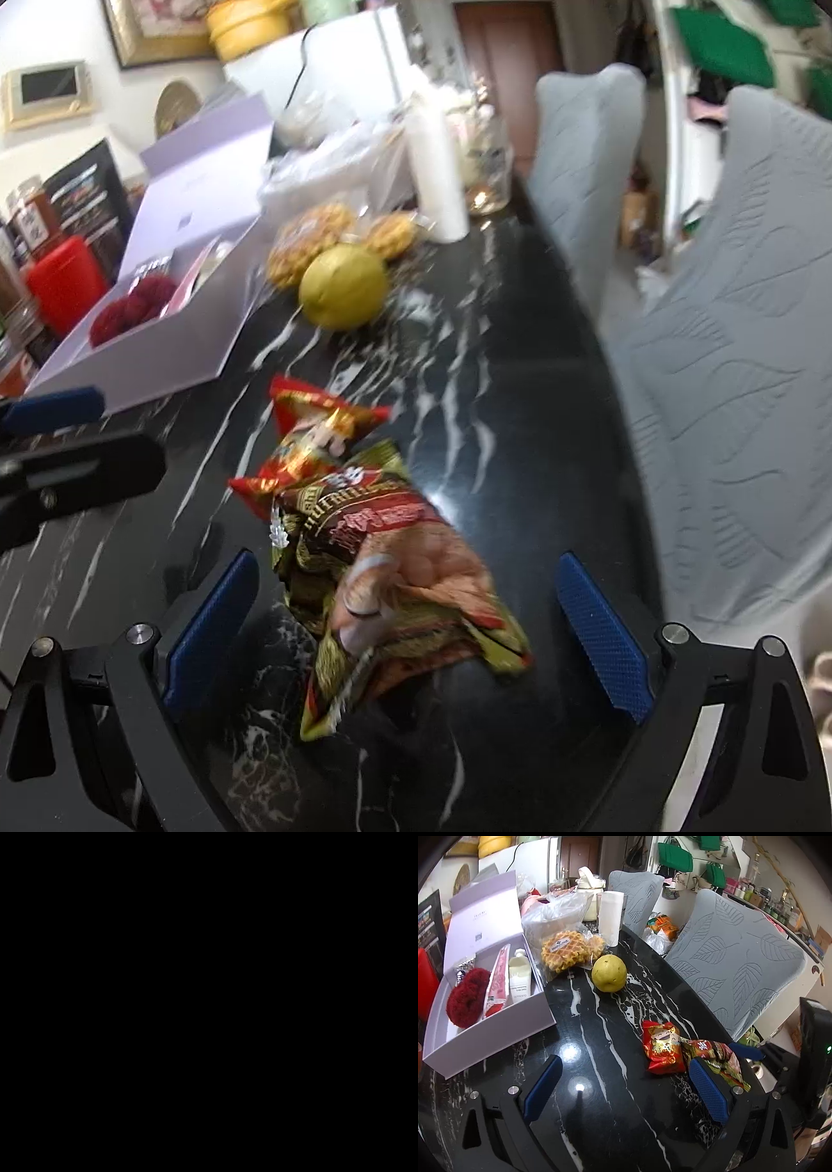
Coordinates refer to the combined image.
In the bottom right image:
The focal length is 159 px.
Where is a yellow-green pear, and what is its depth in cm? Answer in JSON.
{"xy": [608, 972], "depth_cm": 21.0}
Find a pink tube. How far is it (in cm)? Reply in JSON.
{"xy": [496, 983], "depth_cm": 18.5}
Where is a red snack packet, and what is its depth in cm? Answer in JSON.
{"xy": [663, 1046], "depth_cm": 16.5}
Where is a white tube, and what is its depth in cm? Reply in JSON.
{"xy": [519, 976], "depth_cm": 20.7}
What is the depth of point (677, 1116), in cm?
13.9
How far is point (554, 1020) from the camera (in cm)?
19.7
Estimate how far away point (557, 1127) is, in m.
0.118
